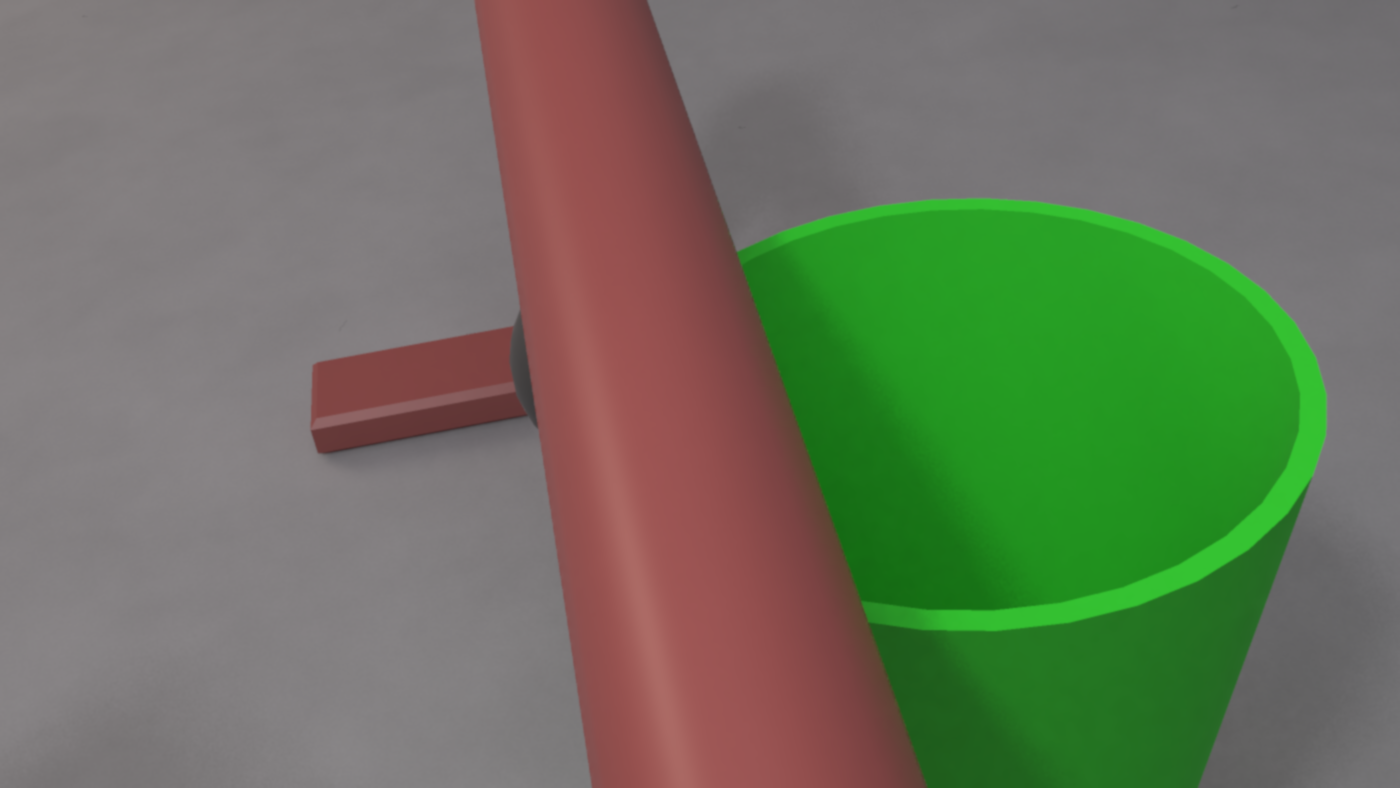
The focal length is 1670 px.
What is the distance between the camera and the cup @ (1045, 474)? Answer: around 25.8 cm
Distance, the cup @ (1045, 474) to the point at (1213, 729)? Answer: around 5.5 cm
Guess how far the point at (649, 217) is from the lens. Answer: around 18.7 cm
